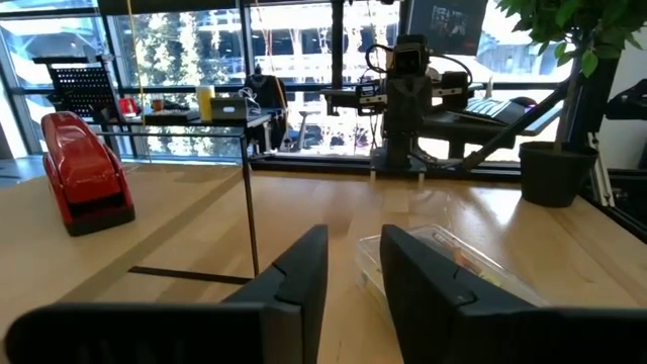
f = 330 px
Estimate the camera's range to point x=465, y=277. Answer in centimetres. That's 6.9 cm.
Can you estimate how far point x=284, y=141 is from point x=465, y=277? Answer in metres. Just about 3.045 m.
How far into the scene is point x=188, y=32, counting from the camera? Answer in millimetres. Approximately 3192 mm.
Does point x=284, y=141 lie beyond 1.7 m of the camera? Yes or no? Yes.
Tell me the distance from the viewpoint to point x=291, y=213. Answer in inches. Point x=291, y=213 sits about 22.8 in away.
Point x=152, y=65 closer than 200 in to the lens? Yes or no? Yes.
